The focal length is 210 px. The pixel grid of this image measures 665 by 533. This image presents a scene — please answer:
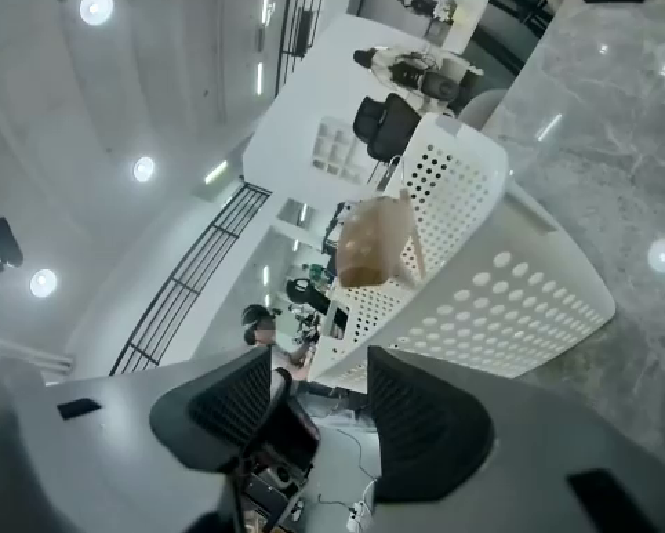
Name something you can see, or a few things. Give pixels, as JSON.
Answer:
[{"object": "basket", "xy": [495, 296]}]

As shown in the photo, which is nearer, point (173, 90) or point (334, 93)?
point (334, 93)

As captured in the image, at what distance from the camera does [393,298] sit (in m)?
0.44

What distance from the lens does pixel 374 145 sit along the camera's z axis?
122.6 centimetres

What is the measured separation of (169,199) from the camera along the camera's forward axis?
14.811ft

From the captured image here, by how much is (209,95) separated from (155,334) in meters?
6.36

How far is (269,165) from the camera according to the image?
4.29 m

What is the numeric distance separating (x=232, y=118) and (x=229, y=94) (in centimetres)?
82.5

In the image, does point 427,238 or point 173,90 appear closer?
point 427,238

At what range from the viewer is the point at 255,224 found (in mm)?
4472

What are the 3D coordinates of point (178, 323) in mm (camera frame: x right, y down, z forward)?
(-2912, 1158, 3391)

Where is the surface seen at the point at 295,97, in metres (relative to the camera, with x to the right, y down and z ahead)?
(-0.589, -2.883, 2.893)

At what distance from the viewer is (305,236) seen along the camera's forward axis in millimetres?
4730

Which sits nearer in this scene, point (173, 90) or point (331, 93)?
point (331, 93)

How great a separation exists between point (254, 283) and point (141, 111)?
4.90 metres

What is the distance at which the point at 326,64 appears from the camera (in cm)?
235.5

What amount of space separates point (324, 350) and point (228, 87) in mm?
7856

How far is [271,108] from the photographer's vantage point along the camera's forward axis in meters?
3.16
